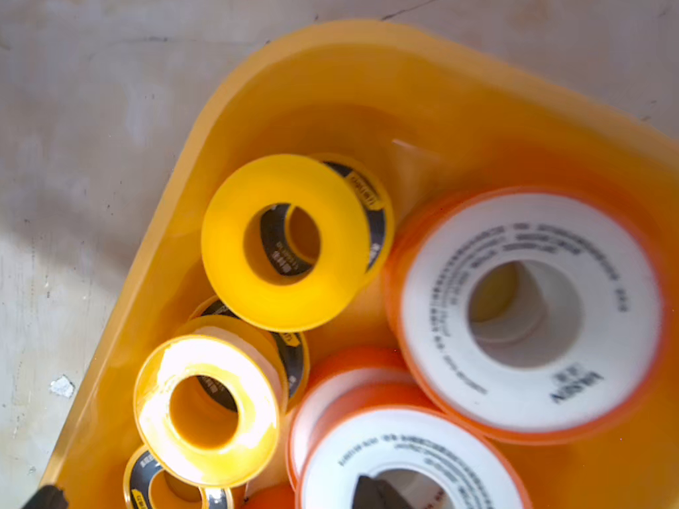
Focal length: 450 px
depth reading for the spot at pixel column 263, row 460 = 17 cm.
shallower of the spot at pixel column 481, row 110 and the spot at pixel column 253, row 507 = The spot at pixel column 481, row 110.
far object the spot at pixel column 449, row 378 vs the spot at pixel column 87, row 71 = The spot at pixel column 87, row 71.
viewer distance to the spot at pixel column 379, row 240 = 18 cm.
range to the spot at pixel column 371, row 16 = 19 cm.
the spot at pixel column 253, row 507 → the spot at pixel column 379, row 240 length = 13 cm.
